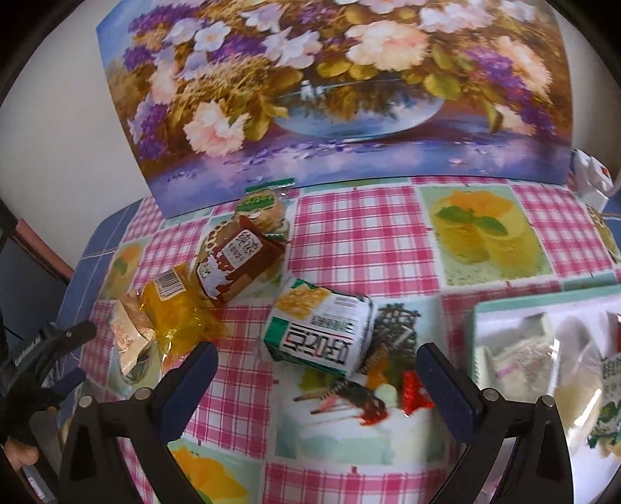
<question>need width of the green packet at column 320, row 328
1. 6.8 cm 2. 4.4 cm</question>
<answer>1.</answer>
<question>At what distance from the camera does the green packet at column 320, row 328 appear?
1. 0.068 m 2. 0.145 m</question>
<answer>2.</answer>
